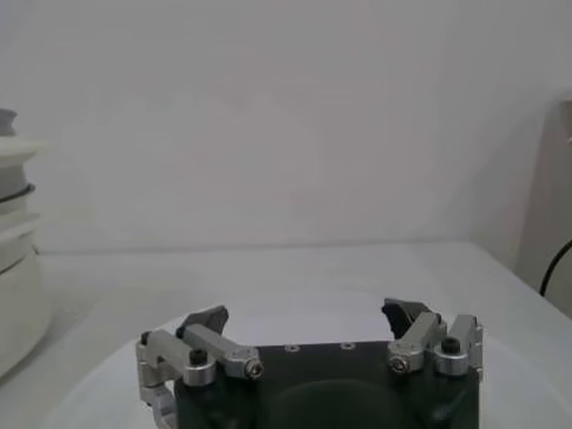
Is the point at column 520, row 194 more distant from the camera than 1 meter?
No.

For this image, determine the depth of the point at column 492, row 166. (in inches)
Roughly 22.7 inches from the viewpoint.

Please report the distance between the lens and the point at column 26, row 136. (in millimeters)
Looks like 602 millimeters.

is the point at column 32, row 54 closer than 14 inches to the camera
No.

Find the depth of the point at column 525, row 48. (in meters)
Maybe 0.526 meters.

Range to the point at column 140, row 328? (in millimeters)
It's roughly 401 millimeters from the lens.

